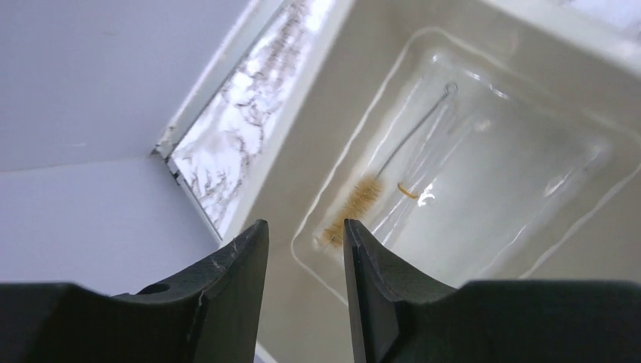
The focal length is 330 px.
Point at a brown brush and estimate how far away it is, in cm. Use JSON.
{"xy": [366, 192], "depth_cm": 34.2}
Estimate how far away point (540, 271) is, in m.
0.285
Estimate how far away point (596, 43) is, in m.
0.135
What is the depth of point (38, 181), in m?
0.395
